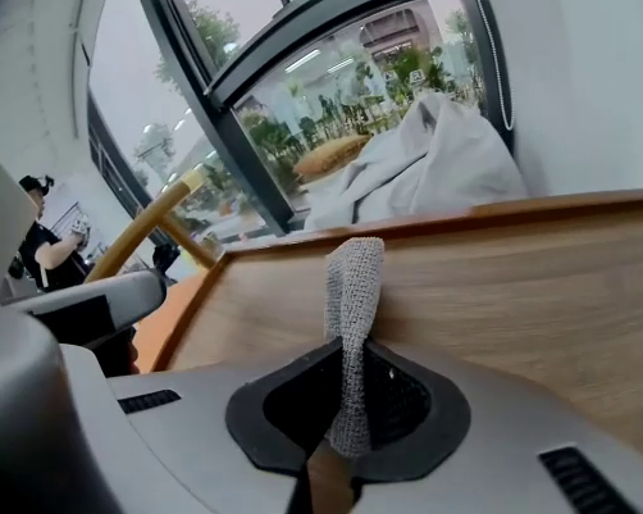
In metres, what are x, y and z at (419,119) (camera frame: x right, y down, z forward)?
(0.199, -0.291, 0.317)

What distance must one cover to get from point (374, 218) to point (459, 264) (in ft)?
0.979

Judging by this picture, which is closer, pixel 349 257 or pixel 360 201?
pixel 349 257

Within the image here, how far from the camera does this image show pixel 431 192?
10.11 inches

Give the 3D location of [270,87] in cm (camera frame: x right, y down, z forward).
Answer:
(-19.9, -58.1, 53.8)

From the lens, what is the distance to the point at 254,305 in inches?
7.44

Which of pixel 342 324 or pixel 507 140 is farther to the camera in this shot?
pixel 507 140

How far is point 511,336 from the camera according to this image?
0.064 metres

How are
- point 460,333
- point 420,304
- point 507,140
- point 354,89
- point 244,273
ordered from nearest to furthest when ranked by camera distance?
point 460,333 → point 420,304 → point 244,273 → point 507,140 → point 354,89

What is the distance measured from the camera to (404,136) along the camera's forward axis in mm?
382

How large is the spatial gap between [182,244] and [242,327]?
16.8 cm

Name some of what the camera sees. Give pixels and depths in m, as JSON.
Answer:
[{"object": "cloth", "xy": [355, 303], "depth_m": 0.102}]

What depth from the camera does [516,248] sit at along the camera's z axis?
0.084 metres

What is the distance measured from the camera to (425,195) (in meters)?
0.264

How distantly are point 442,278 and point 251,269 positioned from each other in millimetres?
207

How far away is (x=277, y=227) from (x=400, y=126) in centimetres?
66.7

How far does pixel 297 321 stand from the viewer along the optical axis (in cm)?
14.8

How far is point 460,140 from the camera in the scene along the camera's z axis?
0.718ft
